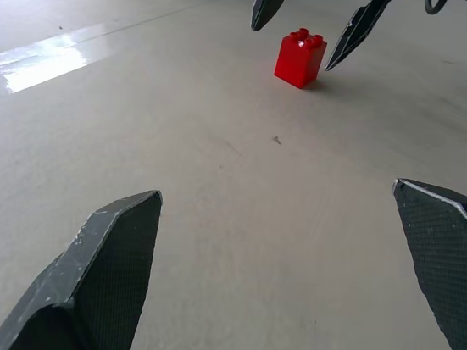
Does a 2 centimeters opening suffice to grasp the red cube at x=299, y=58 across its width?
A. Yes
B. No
B
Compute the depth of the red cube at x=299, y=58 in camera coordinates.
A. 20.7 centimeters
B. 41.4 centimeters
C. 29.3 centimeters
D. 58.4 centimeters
C
